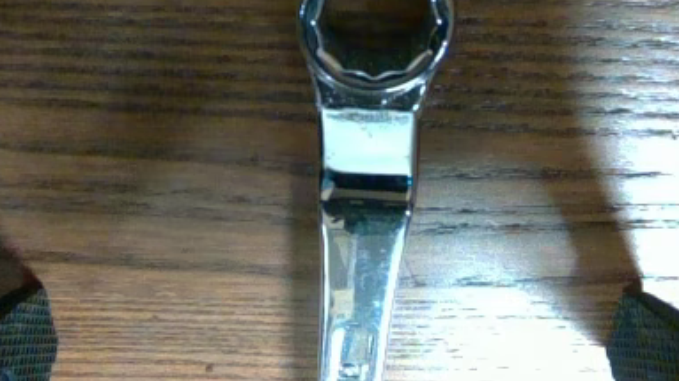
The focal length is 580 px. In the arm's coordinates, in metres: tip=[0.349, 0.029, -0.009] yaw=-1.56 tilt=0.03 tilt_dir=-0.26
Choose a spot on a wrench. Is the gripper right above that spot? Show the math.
Wrench: at (367, 94)
Spot straight below the gripper: (328, 321)
Error right in the image ≈ 0.004 m
Error up in the image ≈ 0.043 m
Image right, in the arm's axes = (cos(yaw), sin(yaw)) = (cos(-1.56), sin(-1.56)) = (0.011, -1.000)
Image up, in the arm's axes = (-sin(yaw), cos(yaw)) = (1.000, 0.011)
Move = error right * image right + error up * image up = 0.004 * (0.011, -1.000) + 0.043 * (1.000, 0.011) = (0.043, -0.004) m
New position = tip + move = (0.349, 0.029) + (0.043, -0.004) = (0.392, 0.025) m
Distance to move = sqrt(0.043^2 + (-0.004)^2) = 0.043 m
Lined up (within 0.02 m)? 0.043 >= 0.02, so no
